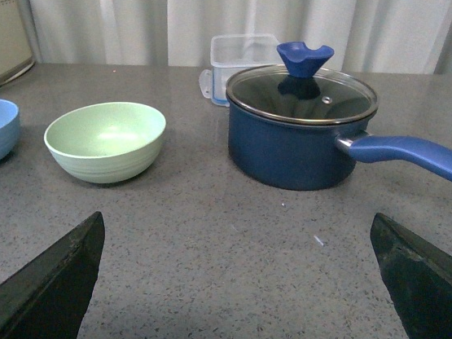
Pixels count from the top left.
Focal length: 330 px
Q: Please report the distance between the fingertips and the navy pot near (298, 140). Report lengths in cm. Roughly is fine. Return JSON.
A: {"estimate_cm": 23}
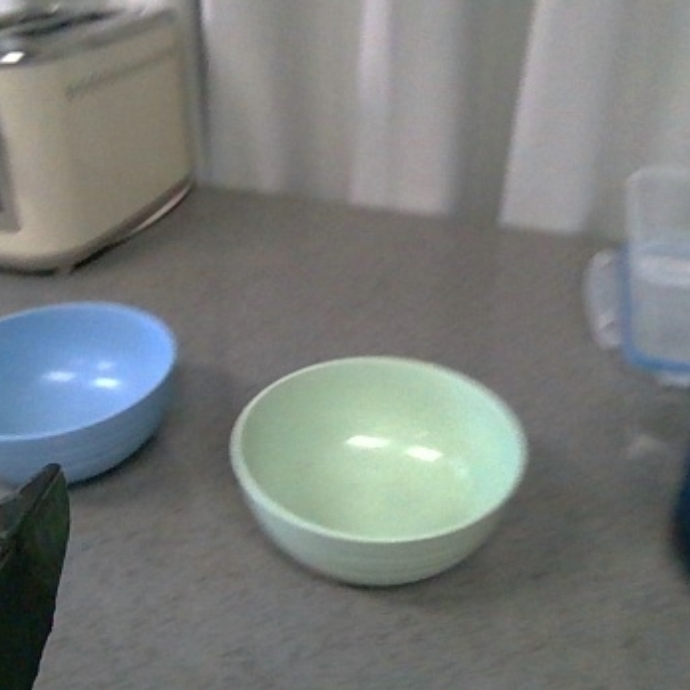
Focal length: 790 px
Q: Please report the distance between the fingertips and the green bowl near (376, 466). Report lengths in cm. Roughly is fine. Return JSON.
A: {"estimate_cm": 33}
